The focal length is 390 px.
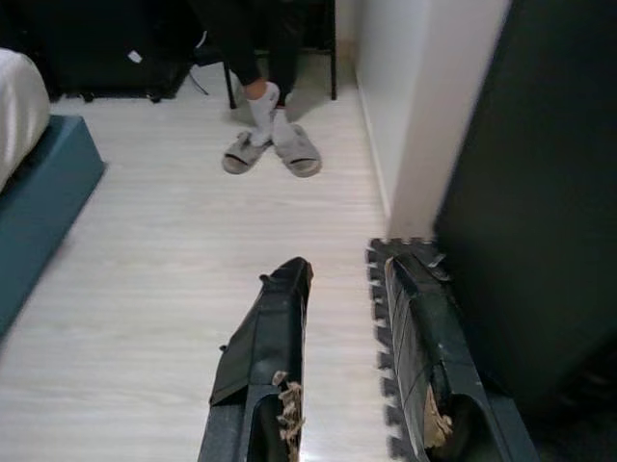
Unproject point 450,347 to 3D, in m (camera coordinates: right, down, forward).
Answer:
(0.024, 0.021, 0.067)

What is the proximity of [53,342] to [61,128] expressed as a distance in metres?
0.57

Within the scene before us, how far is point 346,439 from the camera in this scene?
2.372 feet

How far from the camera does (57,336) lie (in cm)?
88.3

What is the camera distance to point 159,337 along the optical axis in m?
0.87

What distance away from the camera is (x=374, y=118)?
1.13 m

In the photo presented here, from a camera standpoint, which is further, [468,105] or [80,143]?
[80,143]

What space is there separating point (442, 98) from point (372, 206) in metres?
0.44

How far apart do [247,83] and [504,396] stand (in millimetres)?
1256

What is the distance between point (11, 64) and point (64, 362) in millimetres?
693

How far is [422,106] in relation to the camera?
0.74 metres

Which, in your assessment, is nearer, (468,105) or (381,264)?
(468,105)

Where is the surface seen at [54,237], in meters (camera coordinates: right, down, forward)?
(-0.677, 0.031, 1.029)

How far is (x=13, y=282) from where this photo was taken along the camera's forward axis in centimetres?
89.9

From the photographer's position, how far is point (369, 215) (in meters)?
1.10

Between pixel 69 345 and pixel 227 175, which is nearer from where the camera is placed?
pixel 69 345

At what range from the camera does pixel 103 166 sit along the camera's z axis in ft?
4.14

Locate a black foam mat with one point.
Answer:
(386,290)
